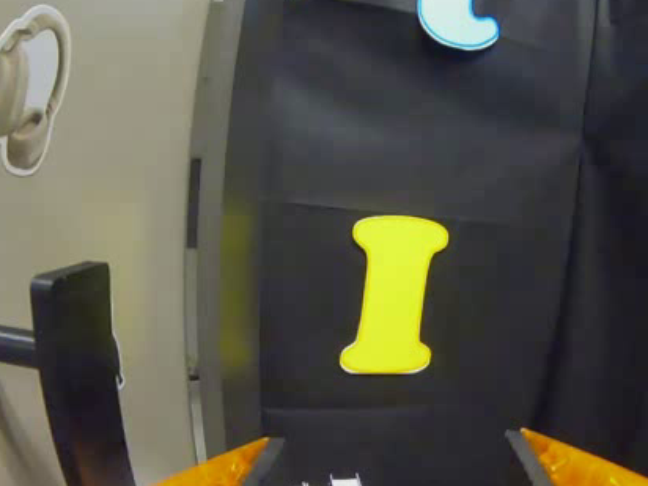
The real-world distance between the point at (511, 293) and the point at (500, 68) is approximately 47.0 centimetres.
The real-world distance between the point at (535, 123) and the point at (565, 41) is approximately 22.0 centimetres.
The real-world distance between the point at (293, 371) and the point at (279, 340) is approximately 6.4 centimetres.
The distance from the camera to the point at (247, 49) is 32.4 centimetres.
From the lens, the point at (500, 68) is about 82.0 centimetres away.
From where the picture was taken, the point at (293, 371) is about 78.2 centimetres away.
